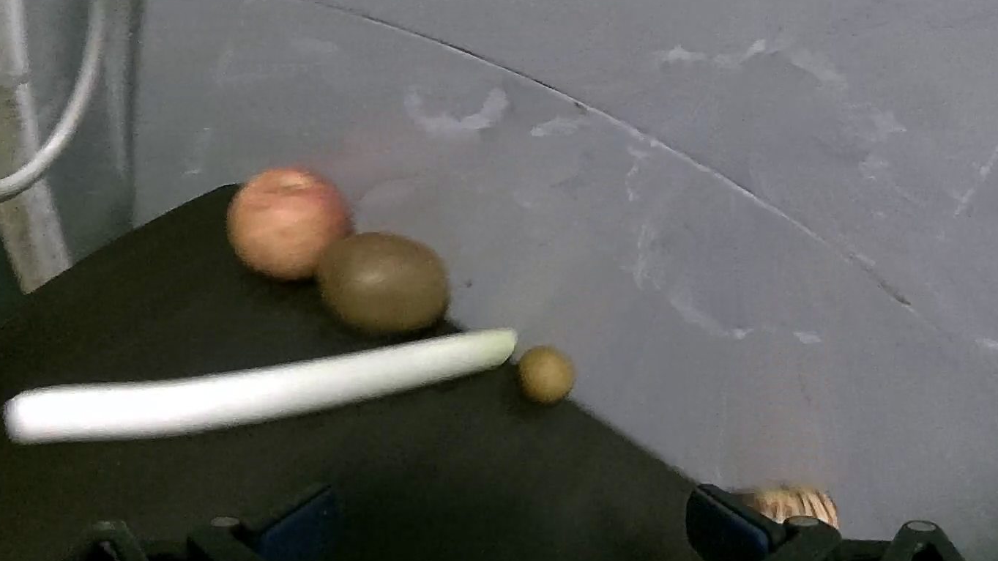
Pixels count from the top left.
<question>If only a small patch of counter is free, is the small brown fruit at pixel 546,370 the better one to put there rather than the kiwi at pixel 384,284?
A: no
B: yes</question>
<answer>B</answer>
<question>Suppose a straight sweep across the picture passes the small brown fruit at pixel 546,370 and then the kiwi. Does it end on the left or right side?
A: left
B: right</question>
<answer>A</answer>
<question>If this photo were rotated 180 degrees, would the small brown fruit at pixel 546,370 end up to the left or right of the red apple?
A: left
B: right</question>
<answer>A</answer>
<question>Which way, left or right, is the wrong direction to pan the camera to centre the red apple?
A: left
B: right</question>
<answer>B</answer>
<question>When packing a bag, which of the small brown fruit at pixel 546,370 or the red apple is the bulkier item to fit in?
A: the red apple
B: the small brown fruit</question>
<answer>A</answer>
